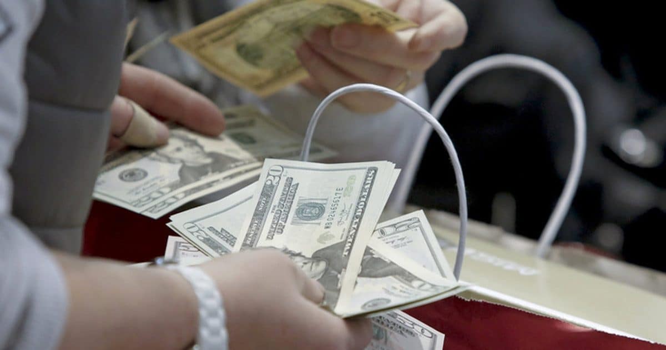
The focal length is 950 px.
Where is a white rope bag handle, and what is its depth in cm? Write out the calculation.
Location: (576, 124)
Edges: (433, 104), (580, 162)
Apparent size = √((580 − 433)² + (162 − 104)²) = 158 px
Actual size ≈ 11.0 cm
Distance from the camera = focal length × actual size ÷ apparent size = 950 × 11.0 ÷ 158 = 66.1 cm
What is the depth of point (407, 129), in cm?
67.4
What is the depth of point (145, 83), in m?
0.551
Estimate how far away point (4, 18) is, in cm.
32.4
